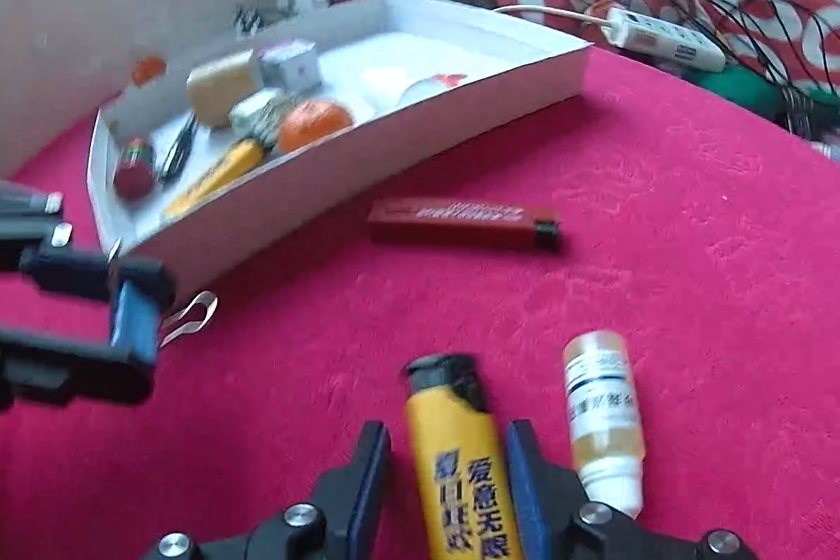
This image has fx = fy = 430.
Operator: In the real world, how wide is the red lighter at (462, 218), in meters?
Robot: 0.016m
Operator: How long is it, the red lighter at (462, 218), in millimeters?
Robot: 70mm
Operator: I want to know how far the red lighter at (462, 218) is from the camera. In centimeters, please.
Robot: 15.0cm
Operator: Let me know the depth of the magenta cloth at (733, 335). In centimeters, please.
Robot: 13.1cm
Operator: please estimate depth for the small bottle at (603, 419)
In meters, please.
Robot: 0.096m
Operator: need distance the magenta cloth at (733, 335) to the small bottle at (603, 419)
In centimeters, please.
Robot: 7.6cm
